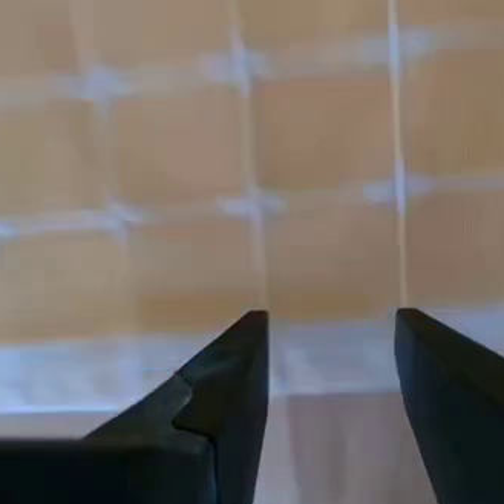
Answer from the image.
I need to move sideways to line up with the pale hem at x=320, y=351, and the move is 0.2 cm to the left.
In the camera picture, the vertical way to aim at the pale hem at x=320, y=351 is down.
